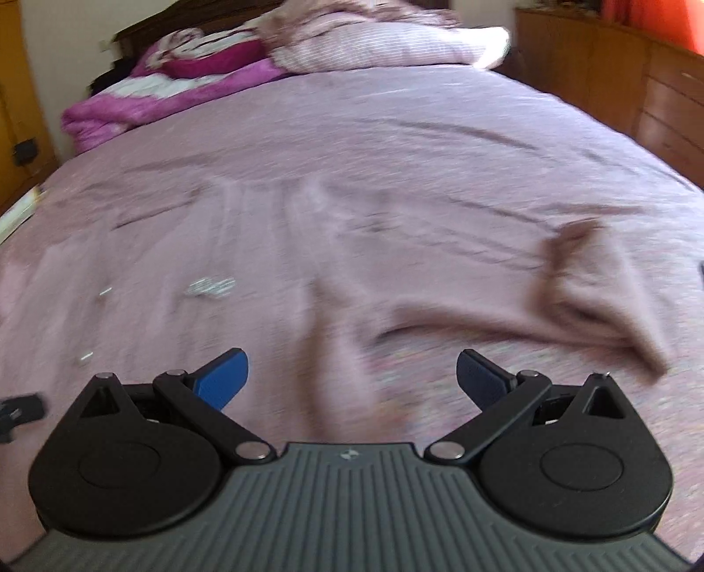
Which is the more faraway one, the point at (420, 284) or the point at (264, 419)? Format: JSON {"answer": "point at (420, 284)"}
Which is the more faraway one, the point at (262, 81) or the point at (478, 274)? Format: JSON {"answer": "point at (262, 81)"}
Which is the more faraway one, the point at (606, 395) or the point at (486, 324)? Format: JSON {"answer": "point at (486, 324)"}
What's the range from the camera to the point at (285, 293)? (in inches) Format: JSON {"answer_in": 9.1}
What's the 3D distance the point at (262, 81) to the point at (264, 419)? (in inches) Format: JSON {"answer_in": 43.6}
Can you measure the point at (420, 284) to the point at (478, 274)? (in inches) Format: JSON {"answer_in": 1.8}
